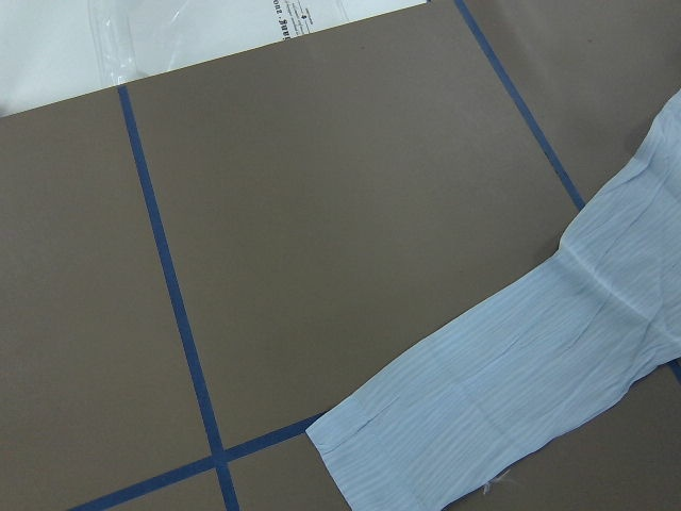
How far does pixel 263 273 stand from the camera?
1.526 feet

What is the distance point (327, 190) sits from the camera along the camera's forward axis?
49.7 cm

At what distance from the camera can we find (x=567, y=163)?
51.4 cm

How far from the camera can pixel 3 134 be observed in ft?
1.681

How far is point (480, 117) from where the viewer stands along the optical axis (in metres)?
0.531

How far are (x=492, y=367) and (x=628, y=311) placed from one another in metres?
0.142

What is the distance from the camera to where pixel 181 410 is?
0.420 meters

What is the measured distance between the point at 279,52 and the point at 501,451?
46.6cm

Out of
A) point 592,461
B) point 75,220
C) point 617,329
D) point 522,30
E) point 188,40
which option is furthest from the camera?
point 188,40

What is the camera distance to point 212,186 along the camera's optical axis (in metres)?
0.496

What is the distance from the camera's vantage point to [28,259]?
0.465 metres

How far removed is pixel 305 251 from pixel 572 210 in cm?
27.1

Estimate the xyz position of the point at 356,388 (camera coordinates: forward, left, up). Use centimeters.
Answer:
(43.1, -1.4, -11.4)

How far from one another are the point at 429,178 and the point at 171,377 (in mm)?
310

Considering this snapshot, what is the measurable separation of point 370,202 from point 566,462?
0.288 meters

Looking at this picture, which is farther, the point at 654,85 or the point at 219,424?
the point at 654,85

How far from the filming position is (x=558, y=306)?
459mm

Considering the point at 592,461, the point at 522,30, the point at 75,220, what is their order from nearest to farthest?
the point at 592,461, the point at 75,220, the point at 522,30

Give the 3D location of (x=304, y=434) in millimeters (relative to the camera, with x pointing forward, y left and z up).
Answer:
(416, 30, -149)

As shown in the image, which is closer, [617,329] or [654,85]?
[617,329]

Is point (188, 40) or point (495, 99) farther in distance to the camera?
point (188, 40)

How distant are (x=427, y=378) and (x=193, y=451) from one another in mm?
207

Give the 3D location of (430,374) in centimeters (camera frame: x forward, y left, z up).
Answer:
(43.4, -7.9, -10.2)
